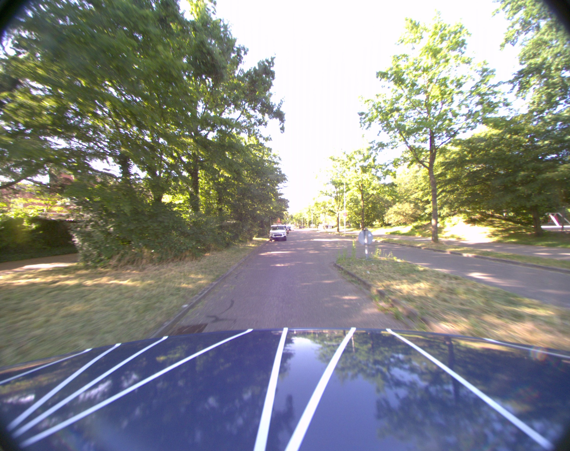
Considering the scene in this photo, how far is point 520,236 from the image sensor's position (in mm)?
14773

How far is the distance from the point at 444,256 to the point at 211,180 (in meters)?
13.4

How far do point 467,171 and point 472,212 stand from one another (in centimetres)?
633

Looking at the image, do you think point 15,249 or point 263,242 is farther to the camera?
point 263,242

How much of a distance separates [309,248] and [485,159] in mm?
12701

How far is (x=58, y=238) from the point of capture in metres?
13.0

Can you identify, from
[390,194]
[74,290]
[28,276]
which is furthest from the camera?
[390,194]

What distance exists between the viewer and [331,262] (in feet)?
28.9

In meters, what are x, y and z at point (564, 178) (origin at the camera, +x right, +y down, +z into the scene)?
(13.74, -2.41, 9.87)

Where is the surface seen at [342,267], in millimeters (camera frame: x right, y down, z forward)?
(1950, 1386, 6919)

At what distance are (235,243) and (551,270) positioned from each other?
45.4 feet

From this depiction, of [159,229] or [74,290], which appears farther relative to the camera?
[159,229]

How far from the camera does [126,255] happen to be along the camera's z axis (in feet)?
21.9

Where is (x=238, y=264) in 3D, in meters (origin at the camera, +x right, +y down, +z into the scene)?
(-2.03, 1.59, 8.61)

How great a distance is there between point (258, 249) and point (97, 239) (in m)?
8.83

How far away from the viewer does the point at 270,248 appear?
14.9 m

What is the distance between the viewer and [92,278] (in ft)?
20.1

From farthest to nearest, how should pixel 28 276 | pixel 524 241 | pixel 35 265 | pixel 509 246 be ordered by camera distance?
1. pixel 524 241
2. pixel 509 246
3. pixel 35 265
4. pixel 28 276

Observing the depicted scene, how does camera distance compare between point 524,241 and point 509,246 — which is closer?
point 509,246

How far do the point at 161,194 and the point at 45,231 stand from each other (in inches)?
484

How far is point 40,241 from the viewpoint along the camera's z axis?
10.9m

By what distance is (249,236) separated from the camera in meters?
18.2

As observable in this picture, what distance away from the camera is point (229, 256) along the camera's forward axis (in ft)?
34.2
